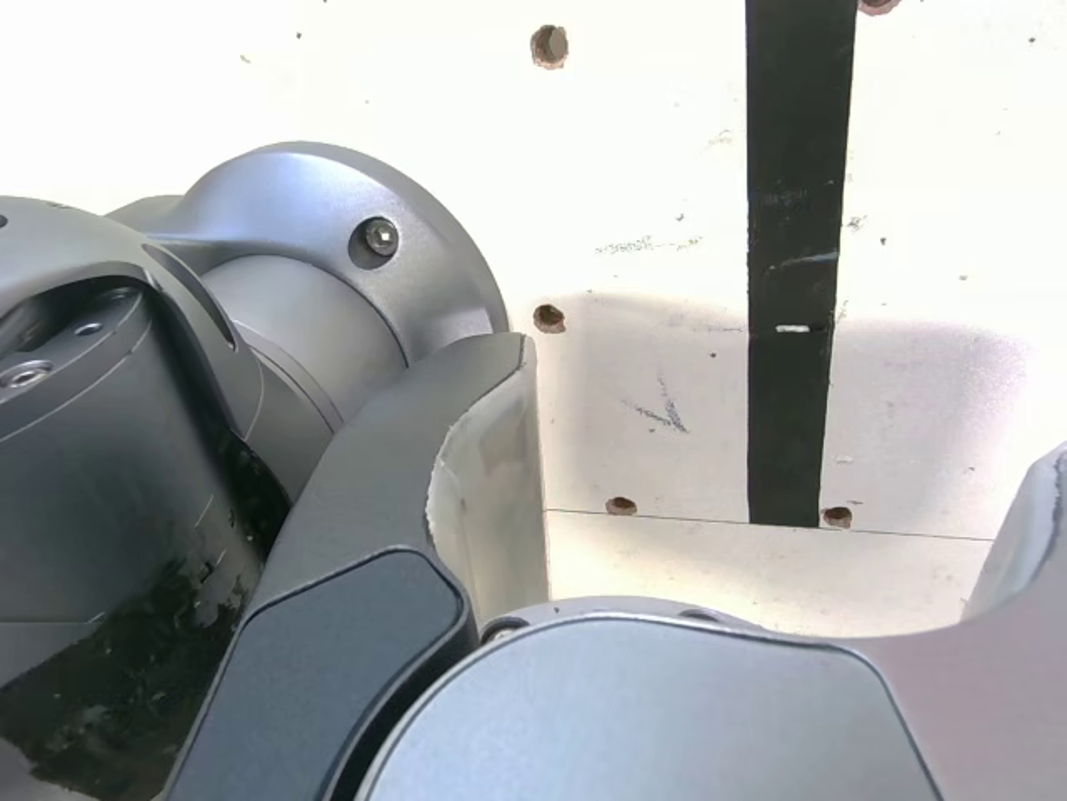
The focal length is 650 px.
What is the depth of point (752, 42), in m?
0.131
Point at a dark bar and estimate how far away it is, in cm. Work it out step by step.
Pixel: (797, 252)
Edges: (747, 263), (837, 263)
Size in pixels = 837 − 747 = 90 px
Physical size ≈ 2.0 cm
Depth = focal length × physical size ÷ size in pixels = 650 × 2.0 ÷ 90 = 14.4 cm
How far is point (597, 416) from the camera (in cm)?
19.6
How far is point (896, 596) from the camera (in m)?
0.206
